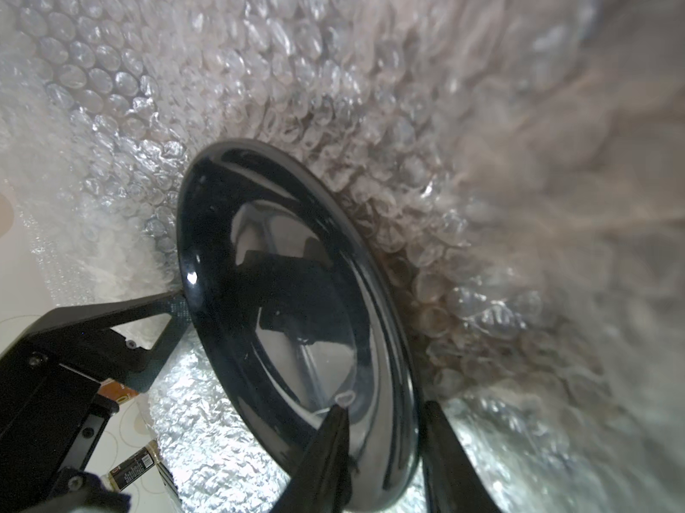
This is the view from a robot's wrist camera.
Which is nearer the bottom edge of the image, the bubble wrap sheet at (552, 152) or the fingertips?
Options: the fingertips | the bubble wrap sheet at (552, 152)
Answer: the fingertips
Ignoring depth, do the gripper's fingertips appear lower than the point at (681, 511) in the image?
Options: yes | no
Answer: no
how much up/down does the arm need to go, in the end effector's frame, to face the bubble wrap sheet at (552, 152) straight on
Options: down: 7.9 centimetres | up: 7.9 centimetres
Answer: up: 7.9 centimetres
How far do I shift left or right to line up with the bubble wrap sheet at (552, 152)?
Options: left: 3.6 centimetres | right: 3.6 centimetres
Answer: right: 3.6 centimetres
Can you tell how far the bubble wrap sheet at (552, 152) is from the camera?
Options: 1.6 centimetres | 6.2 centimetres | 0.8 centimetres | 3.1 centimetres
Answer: 6.2 centimetres
